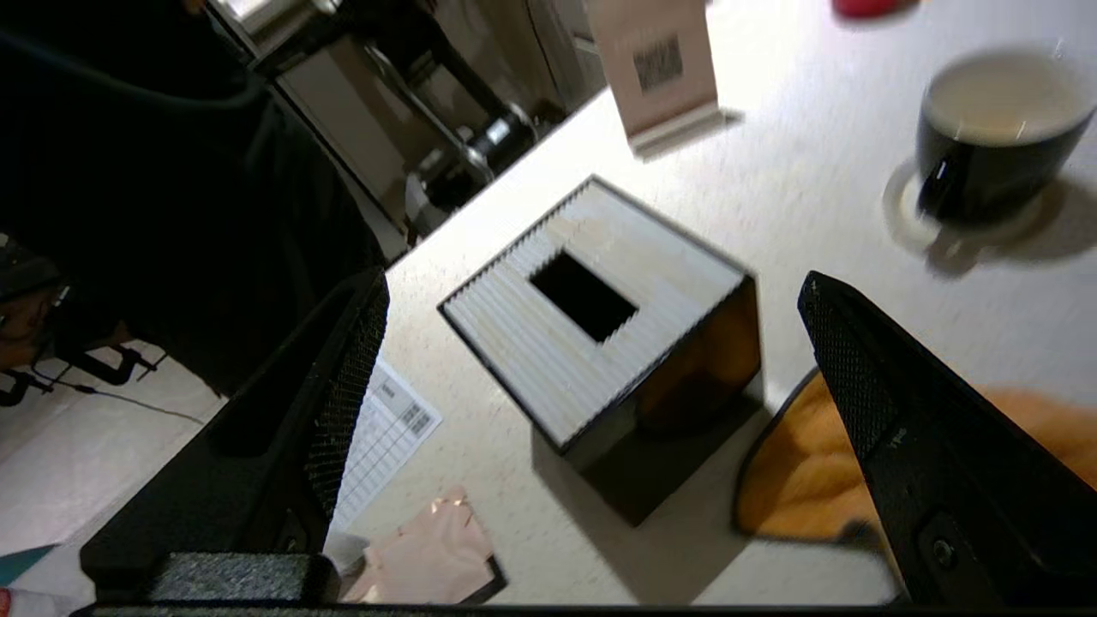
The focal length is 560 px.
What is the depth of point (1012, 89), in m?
0.372
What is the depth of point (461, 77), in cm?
135.2
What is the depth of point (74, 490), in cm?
189.7
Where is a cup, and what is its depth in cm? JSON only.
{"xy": [994, 138], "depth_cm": 34.3}
